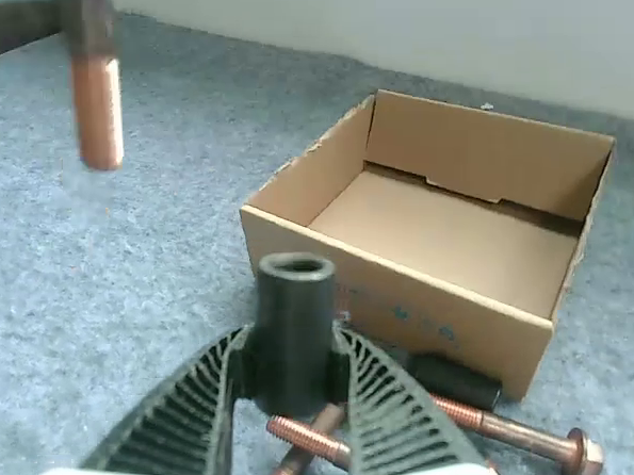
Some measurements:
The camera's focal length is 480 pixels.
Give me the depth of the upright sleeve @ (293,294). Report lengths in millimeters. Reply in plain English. From where the picture was taken, the upright sleeve @ (293,294) is about 104 mm away.
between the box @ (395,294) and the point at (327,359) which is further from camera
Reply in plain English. Comparing the point at (327,359) and the box @ (395,294), the more distant object is the box @ (395,294).
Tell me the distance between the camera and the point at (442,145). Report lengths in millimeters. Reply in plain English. In camera coordinates, the point at (442,145) has a depth of 315 mm.
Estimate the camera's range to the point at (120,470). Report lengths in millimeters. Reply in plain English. The estimated depth of the point at (120,470) from the camera is 76 mm.
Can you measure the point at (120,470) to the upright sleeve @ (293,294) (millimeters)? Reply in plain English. The straight-line distance between the point at (120,470) and the upright sleeve @ (293,294) is 45 mm.
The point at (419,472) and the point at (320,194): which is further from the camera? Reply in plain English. Seen from the camera, of the point at (419,472) and the point at (320,194) the further one is the point at (320,194).
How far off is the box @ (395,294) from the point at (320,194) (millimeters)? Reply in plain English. Between the point at (320,194) and the box @ (395,294), the distance is 114 mm.
